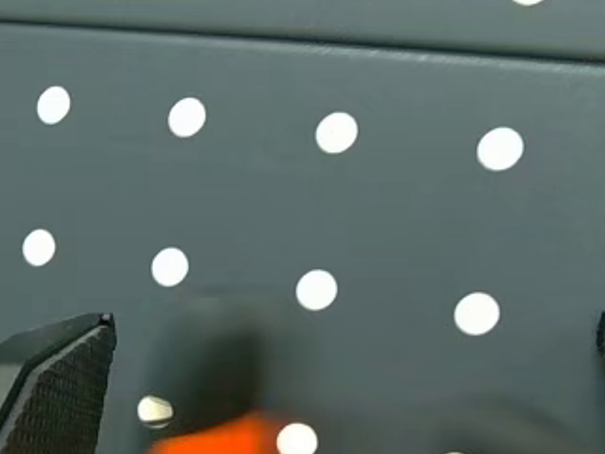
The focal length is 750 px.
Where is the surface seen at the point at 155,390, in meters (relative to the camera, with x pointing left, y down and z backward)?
(0.026, 0.029, -0.128)

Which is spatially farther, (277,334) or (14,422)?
(277,334)

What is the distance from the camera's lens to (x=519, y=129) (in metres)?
0.119

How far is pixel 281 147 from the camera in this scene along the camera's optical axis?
12.7 cm

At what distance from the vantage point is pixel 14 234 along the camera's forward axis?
137mm

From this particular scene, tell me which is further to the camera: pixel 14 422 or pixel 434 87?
pixel 434 87

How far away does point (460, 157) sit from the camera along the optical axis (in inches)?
4.74

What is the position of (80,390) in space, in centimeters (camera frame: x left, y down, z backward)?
(2.7, 2.0, -8.8)

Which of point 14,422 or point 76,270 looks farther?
point 76,270

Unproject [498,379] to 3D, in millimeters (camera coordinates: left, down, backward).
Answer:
(-31, 24, -117)

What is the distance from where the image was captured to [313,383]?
12.3cm

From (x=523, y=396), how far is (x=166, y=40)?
0.279 ft

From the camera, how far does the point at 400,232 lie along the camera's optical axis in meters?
0.121

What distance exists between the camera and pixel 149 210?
131 mm

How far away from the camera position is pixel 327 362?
122 mm

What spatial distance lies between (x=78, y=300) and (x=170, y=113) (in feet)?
0.122

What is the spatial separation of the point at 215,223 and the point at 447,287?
0.040 meters

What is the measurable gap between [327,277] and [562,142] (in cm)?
4.3

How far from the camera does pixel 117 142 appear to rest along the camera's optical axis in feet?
0.438

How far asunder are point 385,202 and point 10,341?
0.207ft

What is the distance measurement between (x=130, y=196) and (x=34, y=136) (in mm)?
23
